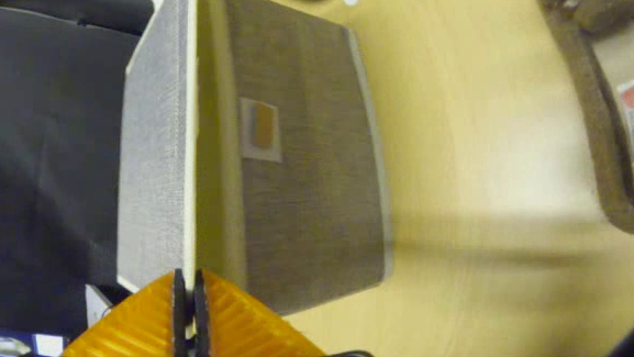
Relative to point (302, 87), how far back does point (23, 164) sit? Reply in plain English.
49.3 cm.
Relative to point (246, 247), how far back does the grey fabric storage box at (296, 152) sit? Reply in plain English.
4.1 cm.
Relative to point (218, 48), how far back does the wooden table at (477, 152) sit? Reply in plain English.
6.3 cm.
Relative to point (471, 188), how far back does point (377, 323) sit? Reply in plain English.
5.0 cm.
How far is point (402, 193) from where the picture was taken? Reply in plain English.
30.7 cm, roughly.
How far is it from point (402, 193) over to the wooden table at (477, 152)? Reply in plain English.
7.9 cm
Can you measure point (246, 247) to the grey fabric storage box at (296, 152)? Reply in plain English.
About 7.9 cm apart.
